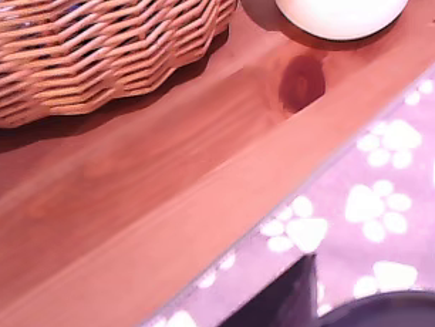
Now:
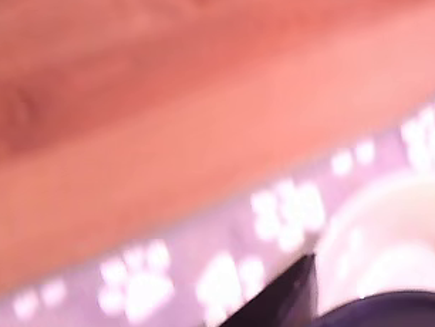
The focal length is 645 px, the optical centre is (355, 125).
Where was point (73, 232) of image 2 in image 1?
out of view
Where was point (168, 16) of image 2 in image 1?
out of view
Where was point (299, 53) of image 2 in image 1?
out of view
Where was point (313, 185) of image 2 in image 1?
out of view
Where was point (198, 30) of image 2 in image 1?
out of view
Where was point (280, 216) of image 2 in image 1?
out of view
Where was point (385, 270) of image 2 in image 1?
out of view
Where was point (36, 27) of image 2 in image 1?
out of view
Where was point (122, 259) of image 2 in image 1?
out of view
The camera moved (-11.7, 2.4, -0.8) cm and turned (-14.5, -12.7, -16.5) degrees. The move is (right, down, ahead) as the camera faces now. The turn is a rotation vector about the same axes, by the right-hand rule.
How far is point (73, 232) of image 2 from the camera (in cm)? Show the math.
Match in image 1: out of view, so can't triangulate
Depth: about 28.5 cm
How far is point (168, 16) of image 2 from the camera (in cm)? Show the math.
Match in image 1: out of view, so can't triangulate
Depth: about 32.9 cm
